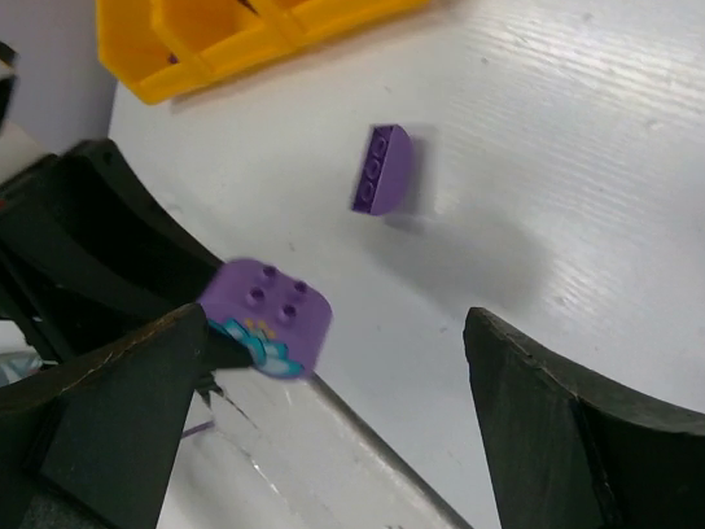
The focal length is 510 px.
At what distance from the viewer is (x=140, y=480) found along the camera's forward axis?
10.7 cm

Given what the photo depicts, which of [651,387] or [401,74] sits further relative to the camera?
[401,74]

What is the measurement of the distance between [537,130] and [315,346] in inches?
7.26

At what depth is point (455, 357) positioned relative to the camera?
0.35 metres

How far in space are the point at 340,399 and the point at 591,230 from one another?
24.3cm

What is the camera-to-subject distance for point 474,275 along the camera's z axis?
1.103 ft

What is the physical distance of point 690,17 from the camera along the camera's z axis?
0.807 ft

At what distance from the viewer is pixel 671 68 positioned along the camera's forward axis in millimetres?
253

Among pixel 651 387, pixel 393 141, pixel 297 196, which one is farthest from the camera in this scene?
pixel 297 196

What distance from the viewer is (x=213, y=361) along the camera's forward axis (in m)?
0.23

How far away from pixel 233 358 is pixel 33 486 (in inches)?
6.50

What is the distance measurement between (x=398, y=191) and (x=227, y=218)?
0.22 metres

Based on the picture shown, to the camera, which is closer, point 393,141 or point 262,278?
point 262,278

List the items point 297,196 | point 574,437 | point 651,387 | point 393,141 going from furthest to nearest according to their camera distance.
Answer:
1. point 297,196
2. point 393,141
3. point 651,387
4. point 574,437

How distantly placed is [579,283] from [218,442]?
433 mm

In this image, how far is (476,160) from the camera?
0.33 m

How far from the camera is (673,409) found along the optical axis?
0.253ft

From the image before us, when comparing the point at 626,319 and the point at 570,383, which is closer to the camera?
the point at 570,383

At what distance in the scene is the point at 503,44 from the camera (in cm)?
30.9

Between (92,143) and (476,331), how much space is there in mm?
204

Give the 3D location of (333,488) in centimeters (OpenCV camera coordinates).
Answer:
(-1.6, 19.2, 43.9)

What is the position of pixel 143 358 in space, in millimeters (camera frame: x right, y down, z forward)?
(-44, 20, 108)

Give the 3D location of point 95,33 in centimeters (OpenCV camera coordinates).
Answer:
(-33.2, -29.8, 64.2)
